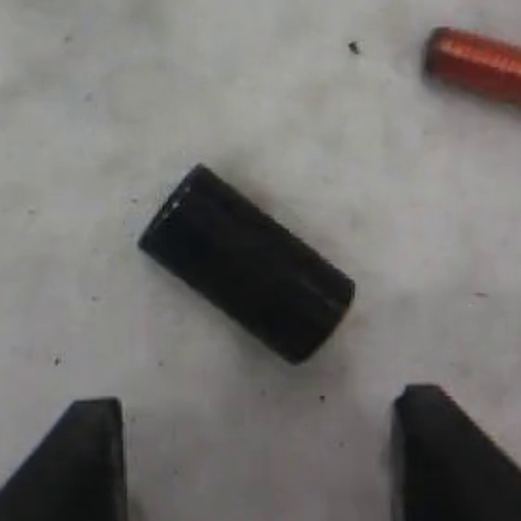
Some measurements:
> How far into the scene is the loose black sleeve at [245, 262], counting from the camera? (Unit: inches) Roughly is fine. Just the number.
6
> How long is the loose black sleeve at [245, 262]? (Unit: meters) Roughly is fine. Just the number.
0.03
